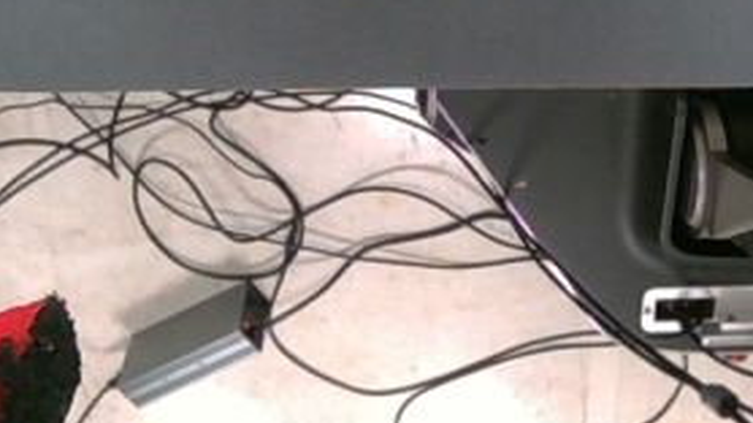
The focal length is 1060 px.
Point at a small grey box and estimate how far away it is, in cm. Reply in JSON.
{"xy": [220, 332], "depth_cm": 144.8}
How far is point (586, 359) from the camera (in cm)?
156.7
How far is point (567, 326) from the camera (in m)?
1.533
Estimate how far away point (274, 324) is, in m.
1.526
